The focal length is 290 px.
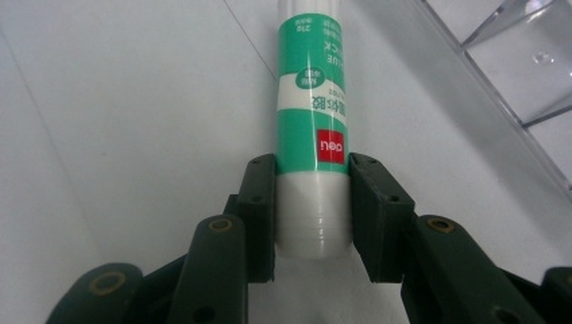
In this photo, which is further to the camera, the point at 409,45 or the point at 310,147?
the point at 409,45

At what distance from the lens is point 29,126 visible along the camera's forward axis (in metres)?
0.119

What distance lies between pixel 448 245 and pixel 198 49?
0.119m

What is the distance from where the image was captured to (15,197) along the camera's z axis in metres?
0.113

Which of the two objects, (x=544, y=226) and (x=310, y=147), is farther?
(x=544, y=226)

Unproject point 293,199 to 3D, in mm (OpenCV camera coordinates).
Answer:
(2, 10, 76)

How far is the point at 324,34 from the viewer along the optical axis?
87mm

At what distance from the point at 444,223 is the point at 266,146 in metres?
0.071

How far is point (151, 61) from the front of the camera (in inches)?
4.98

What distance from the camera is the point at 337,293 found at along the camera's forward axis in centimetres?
10.7

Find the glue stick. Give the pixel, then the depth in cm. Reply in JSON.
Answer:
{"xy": [312, 135], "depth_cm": 7.9}

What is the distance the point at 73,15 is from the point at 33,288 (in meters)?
0.115

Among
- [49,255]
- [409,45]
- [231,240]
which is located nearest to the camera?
[231,240]

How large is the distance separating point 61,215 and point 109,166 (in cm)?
2.5

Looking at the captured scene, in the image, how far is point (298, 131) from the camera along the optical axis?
3.16 inches

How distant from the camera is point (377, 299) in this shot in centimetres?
10.6

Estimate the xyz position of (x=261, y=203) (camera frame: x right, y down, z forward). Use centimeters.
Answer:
(-0.6, 0.9, 6.7)

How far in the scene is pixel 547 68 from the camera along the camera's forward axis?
12.5cm
